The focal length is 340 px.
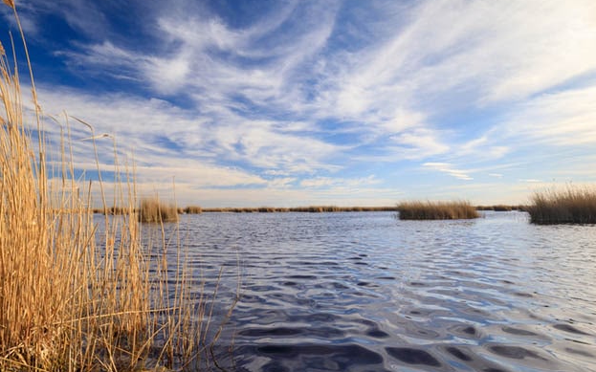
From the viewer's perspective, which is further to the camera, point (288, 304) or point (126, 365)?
point (288, 304)

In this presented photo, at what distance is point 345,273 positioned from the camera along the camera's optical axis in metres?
5.96

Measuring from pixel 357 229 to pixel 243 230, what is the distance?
17.0 feet

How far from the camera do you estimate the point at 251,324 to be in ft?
11.5

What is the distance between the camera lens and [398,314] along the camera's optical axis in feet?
12.3

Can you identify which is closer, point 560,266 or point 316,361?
point 316,361

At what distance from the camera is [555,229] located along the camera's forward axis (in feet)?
44.7

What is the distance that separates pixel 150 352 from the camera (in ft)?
9.50

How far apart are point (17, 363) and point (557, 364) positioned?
12.2ft

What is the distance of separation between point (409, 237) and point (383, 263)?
5.12 meters

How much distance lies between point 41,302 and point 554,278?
21.6ft

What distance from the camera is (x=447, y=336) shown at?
312 centimetres

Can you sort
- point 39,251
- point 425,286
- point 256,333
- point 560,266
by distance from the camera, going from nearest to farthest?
1. point 39,251
2. point 256,333
3. point 425,286
4. point 560,266

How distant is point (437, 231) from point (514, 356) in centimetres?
1135

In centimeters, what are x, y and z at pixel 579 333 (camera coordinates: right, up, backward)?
(261, -138, -318)

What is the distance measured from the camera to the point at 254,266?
664 cm

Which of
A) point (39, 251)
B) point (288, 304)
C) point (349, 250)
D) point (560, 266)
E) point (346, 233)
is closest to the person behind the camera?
point (39, 251)

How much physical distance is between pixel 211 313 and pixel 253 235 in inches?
333

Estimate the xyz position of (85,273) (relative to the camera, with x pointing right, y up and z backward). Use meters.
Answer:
(-1.70, -0.70, -2.57)

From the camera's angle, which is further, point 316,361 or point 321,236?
point 321,236

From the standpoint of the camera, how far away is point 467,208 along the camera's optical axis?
23.1m

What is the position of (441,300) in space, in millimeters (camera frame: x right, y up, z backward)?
(1793, -1455, -4226)

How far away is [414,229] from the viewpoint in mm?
15022
